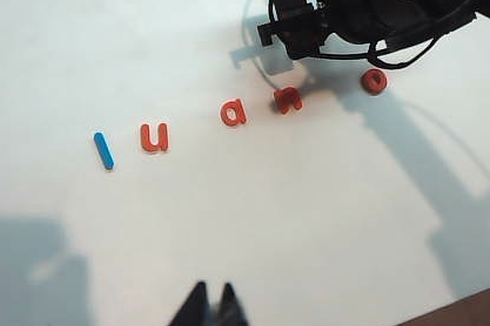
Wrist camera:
the bar located at column 103, row 149 less than 60 centimetres from the end effector fingertips
(1) Yes
(2) No
(1) Yes
